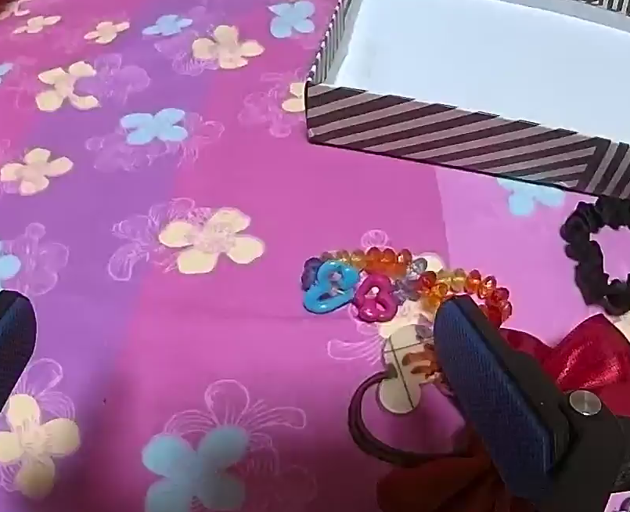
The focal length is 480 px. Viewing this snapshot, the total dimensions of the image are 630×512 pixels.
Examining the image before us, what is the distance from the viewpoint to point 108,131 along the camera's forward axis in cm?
25.1

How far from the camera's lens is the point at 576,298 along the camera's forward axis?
19.1 centimetres

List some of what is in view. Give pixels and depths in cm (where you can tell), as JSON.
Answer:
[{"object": "black scrunchie", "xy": [620, 254], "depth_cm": 20.4}, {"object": "colourful bead bracelet", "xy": [397, 275]}, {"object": "pink flowered bedspread", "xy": [123, 157], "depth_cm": 23.8}, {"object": "striped open box", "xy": [537, 134], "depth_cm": 20.3}, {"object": "red bow", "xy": [592, 362], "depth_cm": 14.6}]

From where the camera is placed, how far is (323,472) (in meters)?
0.152

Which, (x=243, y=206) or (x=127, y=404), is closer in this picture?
(x=127, y=404)

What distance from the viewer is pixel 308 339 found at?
18.2cm

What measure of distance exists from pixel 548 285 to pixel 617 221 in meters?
0.058

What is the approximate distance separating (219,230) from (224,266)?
0.020 m

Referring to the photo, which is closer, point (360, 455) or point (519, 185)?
point (360, 455)

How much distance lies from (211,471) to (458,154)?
0.177 metres

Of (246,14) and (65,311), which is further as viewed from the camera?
(246,14)

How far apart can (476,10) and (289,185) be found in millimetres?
242

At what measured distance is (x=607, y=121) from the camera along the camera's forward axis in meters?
0.261

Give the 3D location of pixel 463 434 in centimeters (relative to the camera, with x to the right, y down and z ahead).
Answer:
(5.4, 6.4, 15.9)

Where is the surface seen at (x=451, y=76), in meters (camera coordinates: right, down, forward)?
(0.090, -0.109, 0.283)

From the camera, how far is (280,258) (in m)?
0.203

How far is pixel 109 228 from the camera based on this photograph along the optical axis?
0.210 metres

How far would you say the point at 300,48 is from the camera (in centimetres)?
30.3
